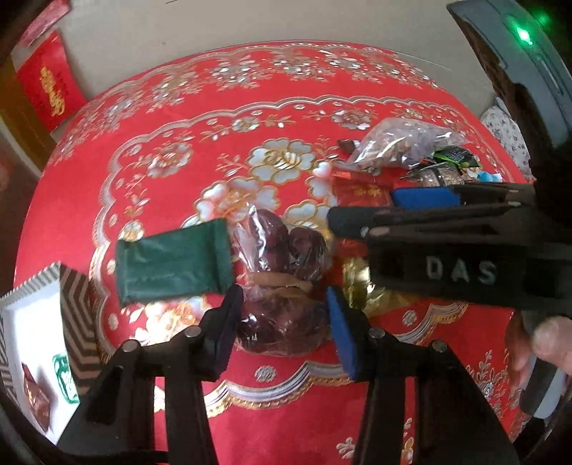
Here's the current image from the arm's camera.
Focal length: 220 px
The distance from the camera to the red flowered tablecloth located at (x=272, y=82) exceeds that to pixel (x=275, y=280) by fourteen centimetres.
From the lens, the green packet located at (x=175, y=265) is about thirteen centimetres away.
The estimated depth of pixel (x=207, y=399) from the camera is ten centimetres.
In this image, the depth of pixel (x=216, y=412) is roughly ten centimetres.
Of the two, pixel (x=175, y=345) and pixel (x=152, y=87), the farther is pixel (x=152, y=87).
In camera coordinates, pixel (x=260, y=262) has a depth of eleven centimetres.
